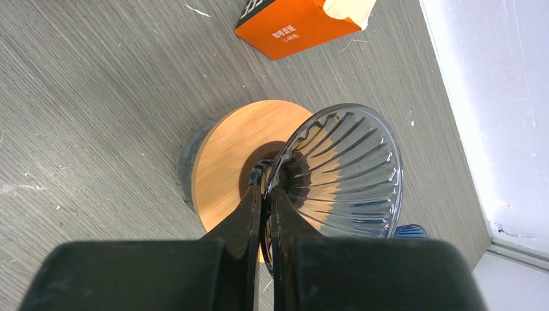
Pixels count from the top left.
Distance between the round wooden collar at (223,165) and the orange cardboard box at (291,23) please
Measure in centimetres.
13.0 cm
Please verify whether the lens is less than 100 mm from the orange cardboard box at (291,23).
Nope
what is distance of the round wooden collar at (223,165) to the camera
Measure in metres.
0.185 m
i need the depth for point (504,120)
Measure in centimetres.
47.4 cm
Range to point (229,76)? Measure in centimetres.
29.1 cm
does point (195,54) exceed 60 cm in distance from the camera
Nope
